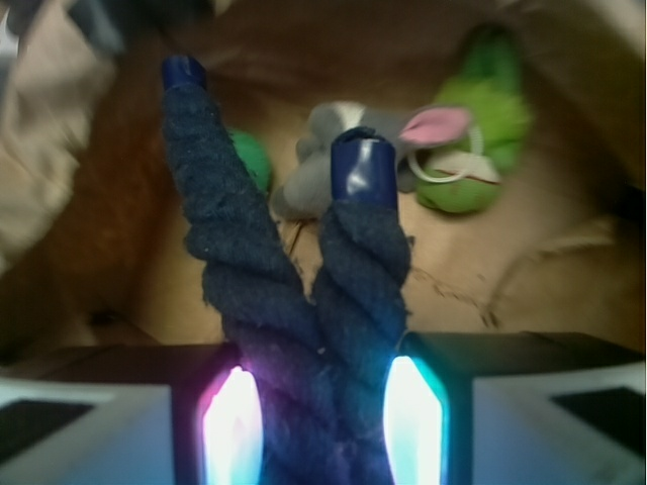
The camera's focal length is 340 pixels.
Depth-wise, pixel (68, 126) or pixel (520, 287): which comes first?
pixel (68, 126)

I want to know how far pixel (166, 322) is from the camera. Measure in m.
0.190 meters

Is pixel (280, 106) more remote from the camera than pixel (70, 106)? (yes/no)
yes

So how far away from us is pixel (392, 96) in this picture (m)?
0.168 meters

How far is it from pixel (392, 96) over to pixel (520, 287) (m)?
0.117 meters

